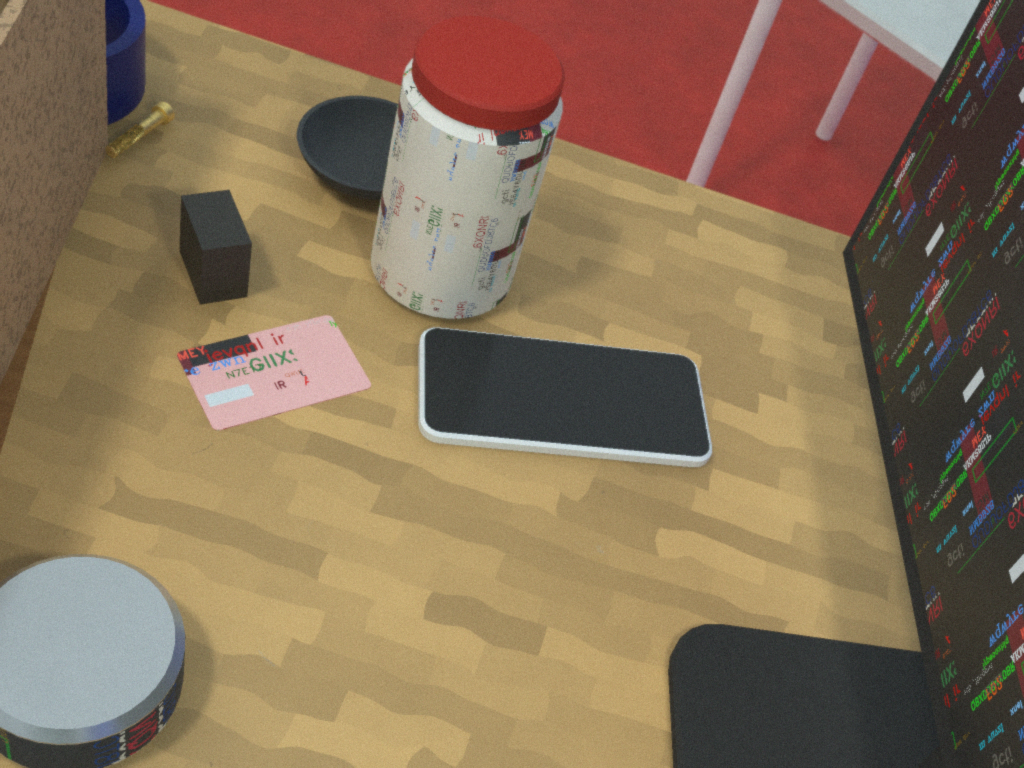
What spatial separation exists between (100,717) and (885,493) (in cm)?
42.0

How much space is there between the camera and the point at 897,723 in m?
0.61

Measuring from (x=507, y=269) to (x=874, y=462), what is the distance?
22.7 cm

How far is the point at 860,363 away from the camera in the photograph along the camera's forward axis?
778 mm

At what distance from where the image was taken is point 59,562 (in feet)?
1.79

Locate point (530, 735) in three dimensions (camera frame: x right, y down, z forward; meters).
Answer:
(0.008, 0.153, 0.579)

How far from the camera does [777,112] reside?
226.8 cm

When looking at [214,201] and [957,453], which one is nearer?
[957,453]

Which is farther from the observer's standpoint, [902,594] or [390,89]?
[390,89]

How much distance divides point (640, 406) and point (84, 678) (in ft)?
1.05

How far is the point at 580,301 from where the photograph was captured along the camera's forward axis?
2.502ft

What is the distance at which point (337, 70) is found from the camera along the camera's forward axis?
85.4 centimetres

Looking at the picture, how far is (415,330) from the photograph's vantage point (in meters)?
0.72

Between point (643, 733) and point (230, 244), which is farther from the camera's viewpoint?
point (230, 244)

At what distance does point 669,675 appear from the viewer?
0.61 m

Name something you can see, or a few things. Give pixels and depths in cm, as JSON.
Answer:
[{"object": "can", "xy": [86, 661], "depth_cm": 52.1}, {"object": "phone", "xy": [561, 398], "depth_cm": 70.0}]

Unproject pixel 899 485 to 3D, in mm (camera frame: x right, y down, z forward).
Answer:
(172, 45, 590)

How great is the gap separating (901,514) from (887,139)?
1.83 meters
